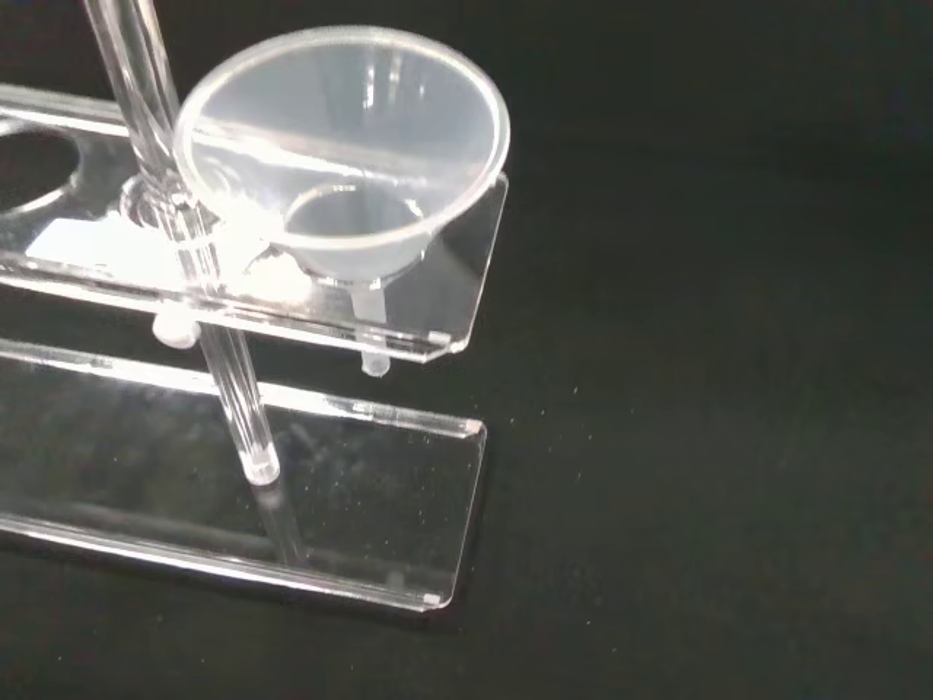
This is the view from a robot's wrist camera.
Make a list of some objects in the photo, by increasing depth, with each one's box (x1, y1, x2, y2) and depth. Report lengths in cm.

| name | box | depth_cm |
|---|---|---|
| clear glass rod | [86, 0, 280, 486] | 23.6 |
| clear plastic funnel | [175, 26, 510, 283] | 28.2 |

